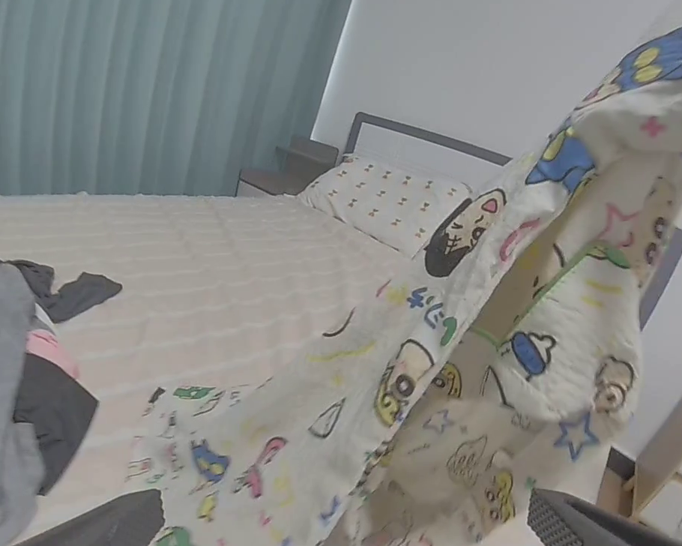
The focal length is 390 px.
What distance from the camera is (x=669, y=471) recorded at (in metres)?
0.991

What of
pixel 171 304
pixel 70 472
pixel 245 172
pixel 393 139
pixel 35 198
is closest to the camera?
pixel 70 472

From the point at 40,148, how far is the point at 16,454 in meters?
1.299

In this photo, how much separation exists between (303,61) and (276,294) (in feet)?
4.992

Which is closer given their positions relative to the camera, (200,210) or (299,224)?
(200,210)

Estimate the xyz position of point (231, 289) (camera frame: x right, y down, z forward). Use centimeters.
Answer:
(-22.1, 3.3, 76.7)

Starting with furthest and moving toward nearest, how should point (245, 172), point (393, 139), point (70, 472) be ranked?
point (245, 172), point (393, 139), point (70, 472)

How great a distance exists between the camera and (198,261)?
0.846 m

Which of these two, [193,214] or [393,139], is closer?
[193,214]

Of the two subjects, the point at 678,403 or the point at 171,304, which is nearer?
the point at 171,304

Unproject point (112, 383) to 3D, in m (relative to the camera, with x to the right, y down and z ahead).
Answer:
(-0.294, 0.138, 0.442)

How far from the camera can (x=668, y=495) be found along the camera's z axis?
3.175 feet

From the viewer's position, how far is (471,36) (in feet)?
4.674

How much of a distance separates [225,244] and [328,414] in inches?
33.60

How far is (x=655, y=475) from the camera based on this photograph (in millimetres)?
1069

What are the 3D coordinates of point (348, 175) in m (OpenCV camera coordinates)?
(0.030, -0.414, 1.639)

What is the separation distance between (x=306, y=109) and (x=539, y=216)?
204.6cm

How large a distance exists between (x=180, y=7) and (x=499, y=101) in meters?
1.269

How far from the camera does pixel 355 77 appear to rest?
72.04 inches

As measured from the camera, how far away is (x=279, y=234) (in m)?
1.183

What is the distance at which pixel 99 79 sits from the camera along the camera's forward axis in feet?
3.846

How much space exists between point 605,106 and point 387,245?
1278 mm

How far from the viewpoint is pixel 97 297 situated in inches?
23.38
